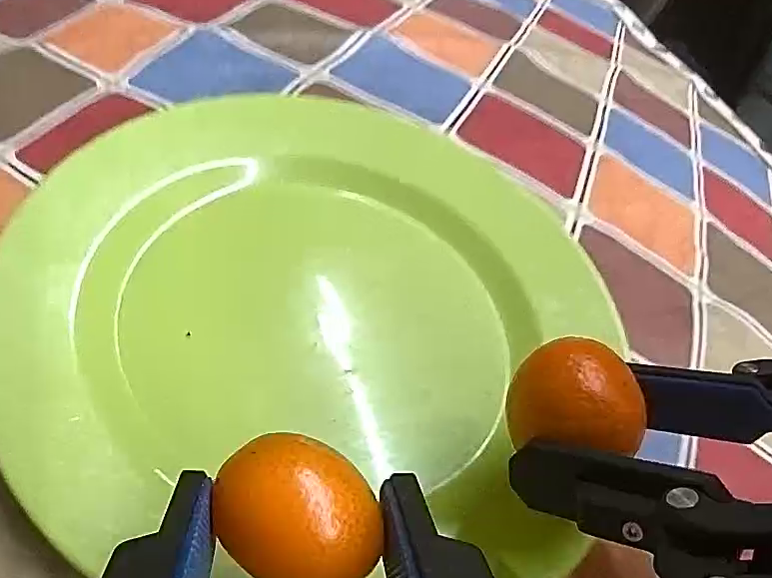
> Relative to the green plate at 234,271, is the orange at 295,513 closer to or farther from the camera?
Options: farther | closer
closer
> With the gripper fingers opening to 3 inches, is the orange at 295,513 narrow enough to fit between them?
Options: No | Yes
Yes
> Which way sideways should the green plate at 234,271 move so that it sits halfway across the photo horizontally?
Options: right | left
right
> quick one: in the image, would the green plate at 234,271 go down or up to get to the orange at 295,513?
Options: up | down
down
